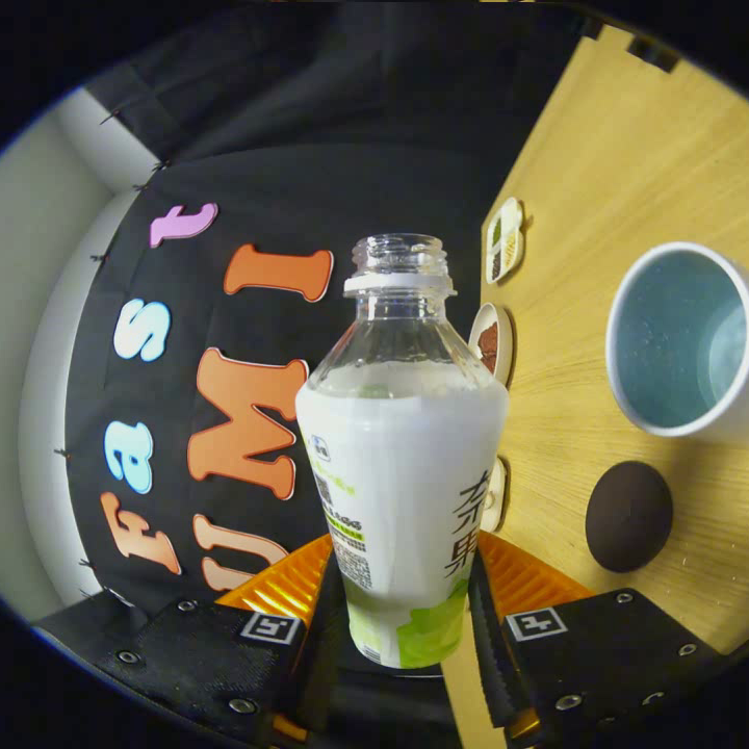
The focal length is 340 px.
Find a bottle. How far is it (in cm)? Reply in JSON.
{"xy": [398, 402], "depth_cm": 7.5}
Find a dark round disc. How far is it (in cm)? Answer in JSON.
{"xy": [629, 508], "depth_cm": 17.4}
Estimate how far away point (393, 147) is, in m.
0.794
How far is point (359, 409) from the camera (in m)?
0.075
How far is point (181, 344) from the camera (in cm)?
71.7
